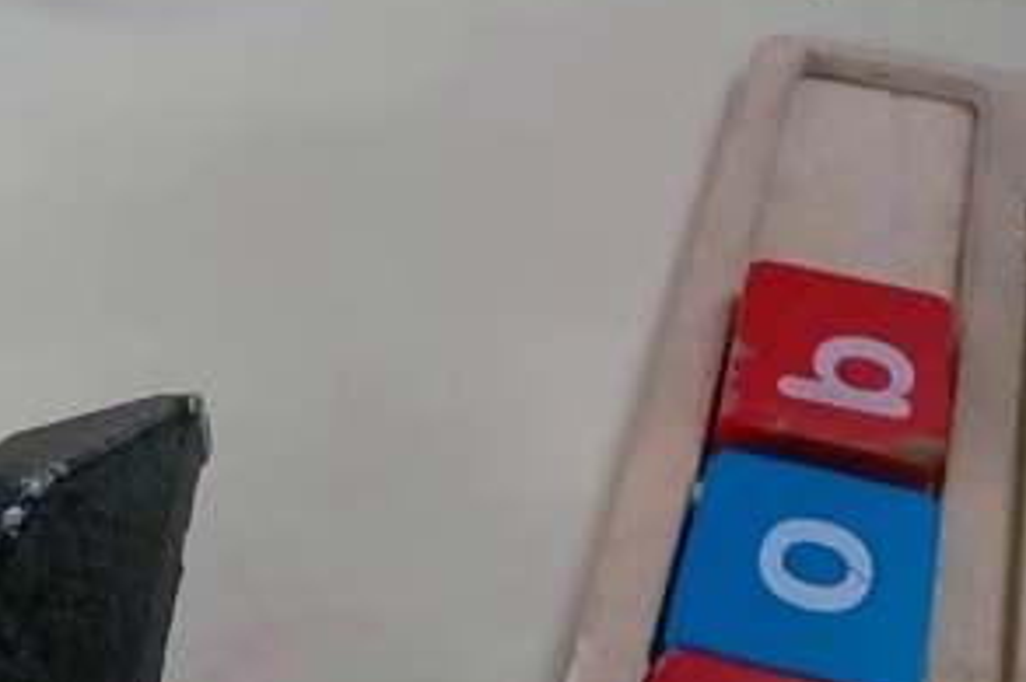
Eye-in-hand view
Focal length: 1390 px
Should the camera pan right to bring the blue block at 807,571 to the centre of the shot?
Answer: Yes.
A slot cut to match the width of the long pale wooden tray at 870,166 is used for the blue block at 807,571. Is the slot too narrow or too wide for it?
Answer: Too wide.
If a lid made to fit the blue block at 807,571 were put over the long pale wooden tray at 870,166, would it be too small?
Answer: Yes.
